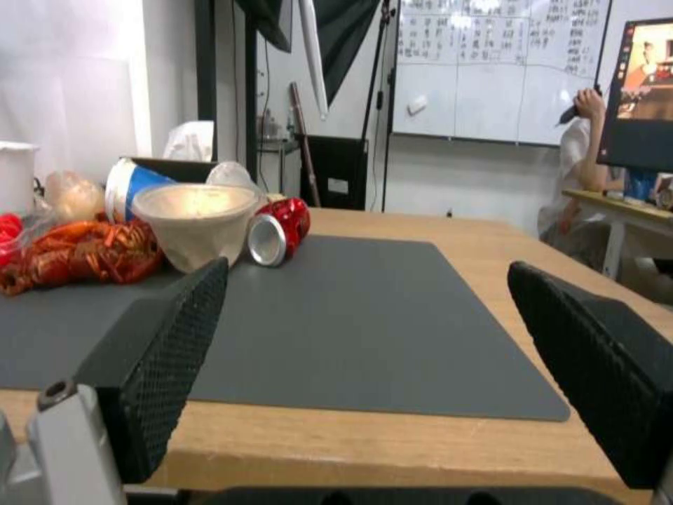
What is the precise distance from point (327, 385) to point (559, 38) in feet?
9.387

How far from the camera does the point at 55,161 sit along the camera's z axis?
807mm

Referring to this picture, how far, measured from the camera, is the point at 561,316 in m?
0.093

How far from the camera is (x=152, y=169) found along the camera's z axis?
69.8cm

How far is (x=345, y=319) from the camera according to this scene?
337mm

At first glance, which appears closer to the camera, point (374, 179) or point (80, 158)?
point (80, 158)

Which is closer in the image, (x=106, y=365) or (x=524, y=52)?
(x=106, y=365)

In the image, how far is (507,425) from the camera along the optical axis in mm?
223

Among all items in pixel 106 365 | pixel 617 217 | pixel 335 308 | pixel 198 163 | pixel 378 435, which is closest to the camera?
pixel 106 365

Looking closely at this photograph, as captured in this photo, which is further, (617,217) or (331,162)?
(331,162)

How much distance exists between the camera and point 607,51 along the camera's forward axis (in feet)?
7.846

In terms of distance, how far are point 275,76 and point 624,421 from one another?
111.05 inches

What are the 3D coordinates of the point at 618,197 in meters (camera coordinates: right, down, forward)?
(1.015, -0.155, 1.231)

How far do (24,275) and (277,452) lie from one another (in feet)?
1.077

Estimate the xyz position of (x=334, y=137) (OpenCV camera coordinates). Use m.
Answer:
(-0.038, -0.702, 2.735)

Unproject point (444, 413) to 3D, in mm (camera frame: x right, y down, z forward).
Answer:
(71, 80, 229)

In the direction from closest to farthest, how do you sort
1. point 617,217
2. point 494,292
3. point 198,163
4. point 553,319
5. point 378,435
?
point 553,319, point 378,435, point 494,292, point 198,163, point 617,217

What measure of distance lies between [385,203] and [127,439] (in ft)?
9.566

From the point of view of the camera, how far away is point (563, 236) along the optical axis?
5.442 feet

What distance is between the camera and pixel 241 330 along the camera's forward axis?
307 millimetres

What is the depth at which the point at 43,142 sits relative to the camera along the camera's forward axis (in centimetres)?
80.0

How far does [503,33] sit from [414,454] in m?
2.710

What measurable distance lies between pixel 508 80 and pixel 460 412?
265.0cm
